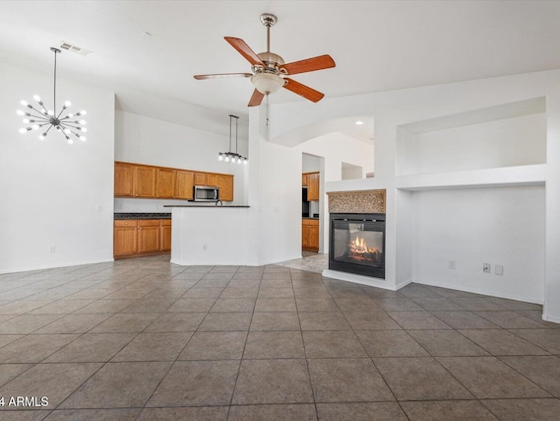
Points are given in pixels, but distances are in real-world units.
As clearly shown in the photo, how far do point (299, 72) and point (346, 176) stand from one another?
6.47m

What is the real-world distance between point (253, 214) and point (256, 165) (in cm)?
97

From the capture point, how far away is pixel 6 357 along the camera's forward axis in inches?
82.2

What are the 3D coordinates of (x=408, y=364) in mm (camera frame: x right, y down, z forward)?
(929, 1101, 1948)

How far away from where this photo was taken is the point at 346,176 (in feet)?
28.6

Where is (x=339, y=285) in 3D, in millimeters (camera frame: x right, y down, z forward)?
(877, 1099, 4032)

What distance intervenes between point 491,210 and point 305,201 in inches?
194

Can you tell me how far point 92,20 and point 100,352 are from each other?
3.38 meters

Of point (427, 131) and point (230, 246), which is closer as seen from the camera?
point (427, 131)

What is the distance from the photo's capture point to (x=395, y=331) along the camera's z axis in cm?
248

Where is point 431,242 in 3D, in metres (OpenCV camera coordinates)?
(2.30, 0.48, 4.09)

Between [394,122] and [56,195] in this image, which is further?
[56,195]

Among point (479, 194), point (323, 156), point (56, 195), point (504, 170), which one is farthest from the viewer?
point (323, 156)

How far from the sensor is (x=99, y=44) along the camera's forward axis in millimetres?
3669

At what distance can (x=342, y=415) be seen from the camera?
147 centimetres

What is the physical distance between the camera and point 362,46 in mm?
3080

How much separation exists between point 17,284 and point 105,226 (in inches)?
72.2

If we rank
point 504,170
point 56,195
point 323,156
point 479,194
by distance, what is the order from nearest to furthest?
point 504,170
point 479,194
point 56,195
point 323,156

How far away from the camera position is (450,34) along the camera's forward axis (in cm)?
266

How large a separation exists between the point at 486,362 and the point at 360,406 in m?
1.13

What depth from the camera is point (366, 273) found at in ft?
13.4

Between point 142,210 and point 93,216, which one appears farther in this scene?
point 142,210

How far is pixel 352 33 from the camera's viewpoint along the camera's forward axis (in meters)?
2.88
